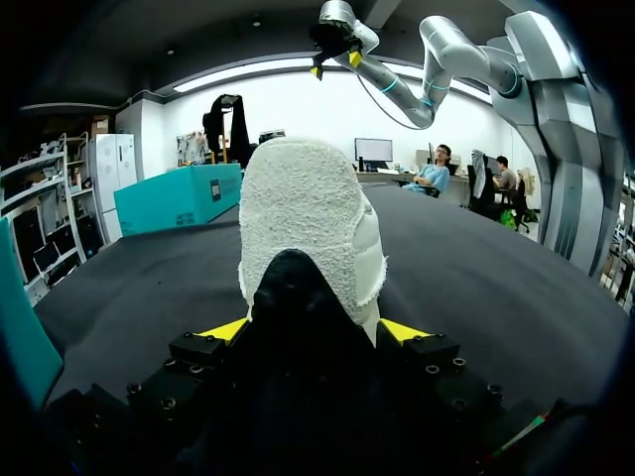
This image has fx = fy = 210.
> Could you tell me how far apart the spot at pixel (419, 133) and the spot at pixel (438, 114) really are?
around 0.62 m
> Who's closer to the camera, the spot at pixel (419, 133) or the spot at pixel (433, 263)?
the spot at pixel (433, 263)
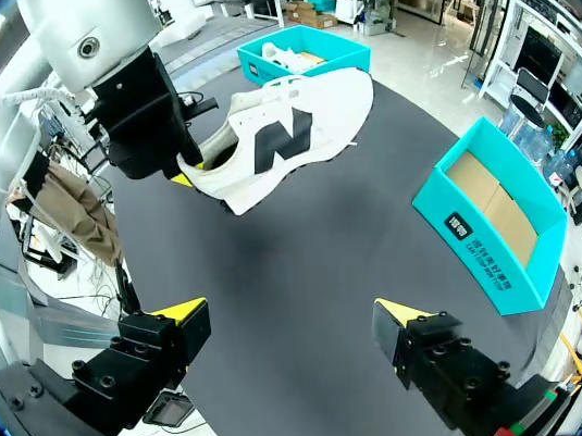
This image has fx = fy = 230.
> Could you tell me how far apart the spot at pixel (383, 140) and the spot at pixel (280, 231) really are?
around 0.36 m
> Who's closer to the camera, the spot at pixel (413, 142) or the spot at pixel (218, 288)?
the spot at pixel (218, 288)
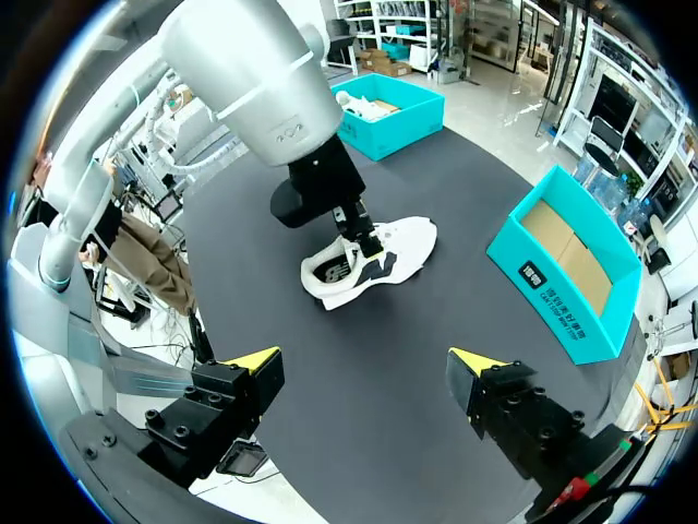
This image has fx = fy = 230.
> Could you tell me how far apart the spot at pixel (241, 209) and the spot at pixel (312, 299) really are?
around 0.40 m
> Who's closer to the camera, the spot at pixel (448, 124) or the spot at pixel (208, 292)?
the spot at pixel (208, 292)
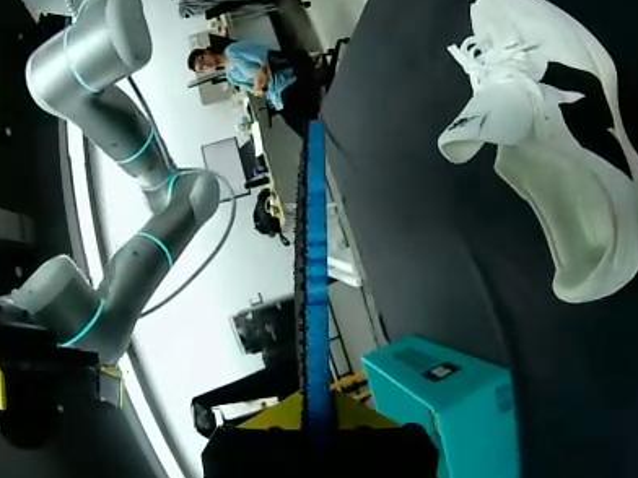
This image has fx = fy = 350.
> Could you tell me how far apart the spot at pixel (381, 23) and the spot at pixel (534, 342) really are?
around 0.55 m
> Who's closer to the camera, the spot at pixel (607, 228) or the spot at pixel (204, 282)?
the spot at pixel (607, 228)
